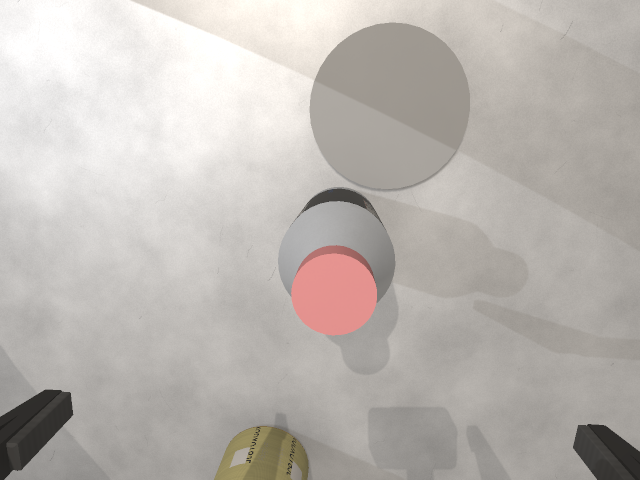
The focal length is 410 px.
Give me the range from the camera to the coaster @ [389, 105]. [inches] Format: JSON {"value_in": 10.1}
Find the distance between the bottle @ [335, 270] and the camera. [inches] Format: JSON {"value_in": 5.6}
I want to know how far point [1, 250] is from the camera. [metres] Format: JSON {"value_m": 0.297}
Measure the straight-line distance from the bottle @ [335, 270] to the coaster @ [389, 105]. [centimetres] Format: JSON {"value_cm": 15.5}
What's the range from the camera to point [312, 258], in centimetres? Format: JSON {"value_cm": 14.2}
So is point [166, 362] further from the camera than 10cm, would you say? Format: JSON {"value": true}
